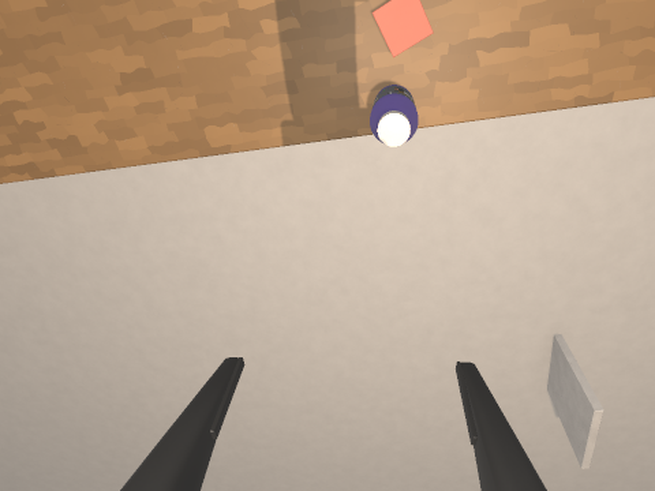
- Of the point at [183, 37] and the bottle at [393, 119], which is a longer way from the camera?
- the point at [183, 37]
- How far away does the point at [427, 74] sit from the point where this was shot?
- 42 cm
- What depth does the camera see the block at [403, 23] at?
- 37 cm
- distance from camera to the point at [498, 366]?
- 164 cm
- How far does the point at [374, 373] lie from the point of view of this shot?
- 178 cm
- camera to the point at [558, 367] distance pls
- 148 cm
